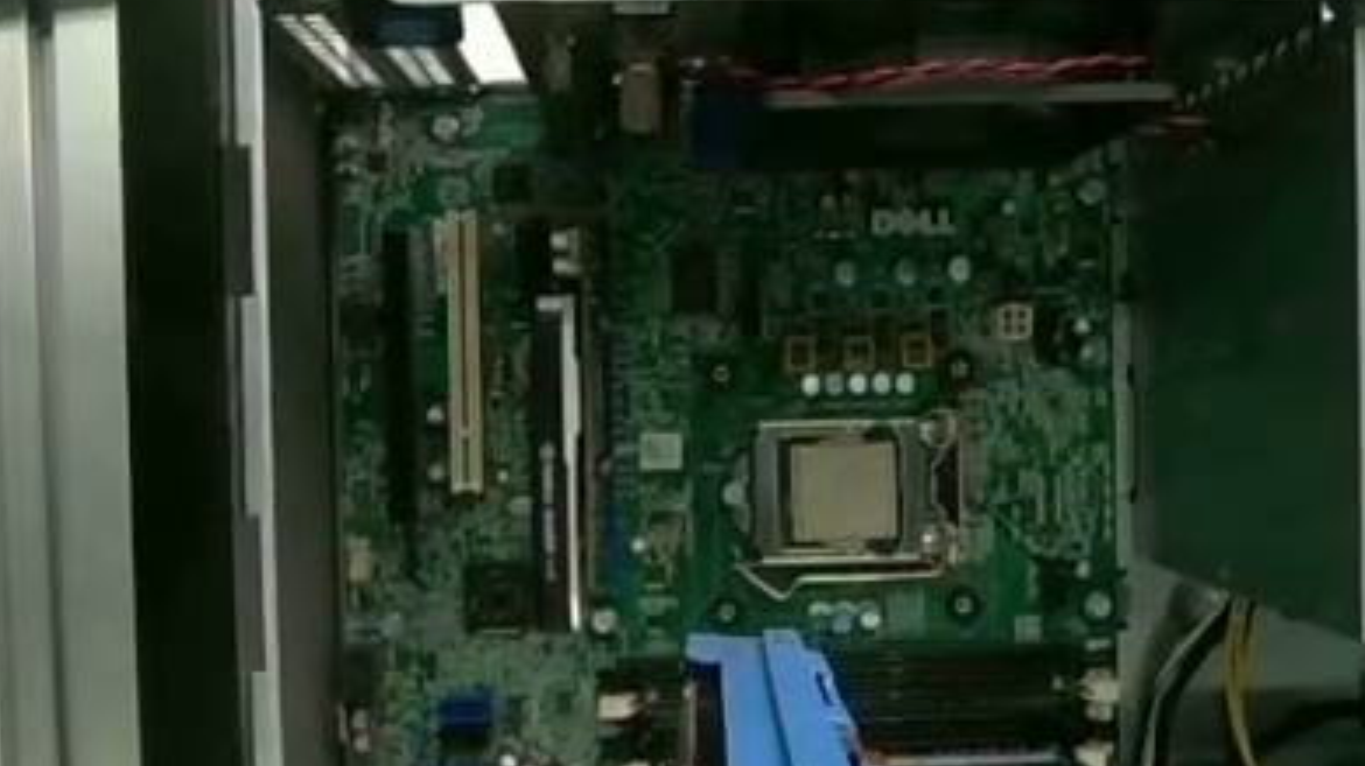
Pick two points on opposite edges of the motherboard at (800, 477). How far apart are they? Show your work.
True size ~ 24.4 cm
Edges: (341, 477), (1118, 477)
Size in the image = 1118 - 341 = 777 px
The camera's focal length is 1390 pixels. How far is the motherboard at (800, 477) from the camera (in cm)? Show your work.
Distance from the camera = focal length * true size / size in the image = 1390 * 24.4 / 777 = 43.6 cm
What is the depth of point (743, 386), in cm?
43.4
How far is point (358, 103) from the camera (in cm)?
42.8
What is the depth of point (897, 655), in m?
0.43
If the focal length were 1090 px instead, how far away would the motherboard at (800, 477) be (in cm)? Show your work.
Distance from the camera = focal length * true size / size in the image = 1090 * 24.4 / 777 = 34.2 cm
